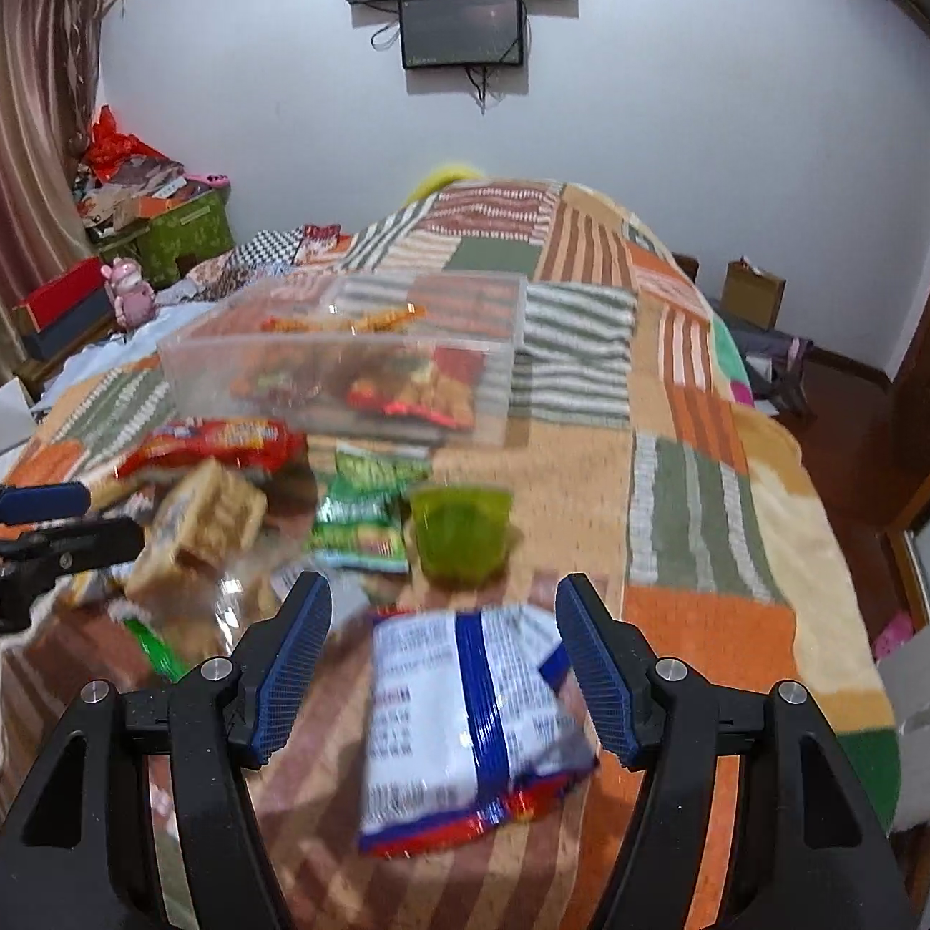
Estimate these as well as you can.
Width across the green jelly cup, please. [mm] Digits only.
44
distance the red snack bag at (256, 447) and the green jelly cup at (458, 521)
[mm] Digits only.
114
